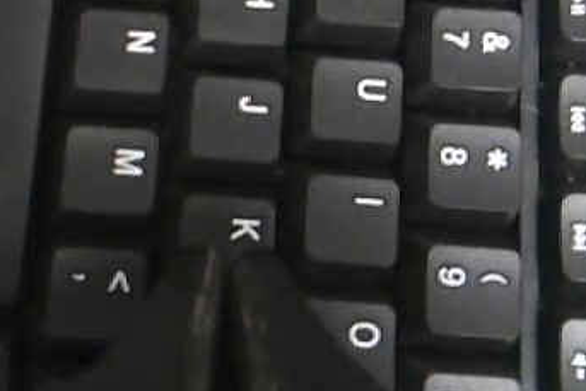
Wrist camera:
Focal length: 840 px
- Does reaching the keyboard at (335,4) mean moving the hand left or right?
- Right.
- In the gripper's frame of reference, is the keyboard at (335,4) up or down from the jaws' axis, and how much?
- Up by 4.2 centimeters.
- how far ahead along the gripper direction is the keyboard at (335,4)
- ~3.5 centimeters.
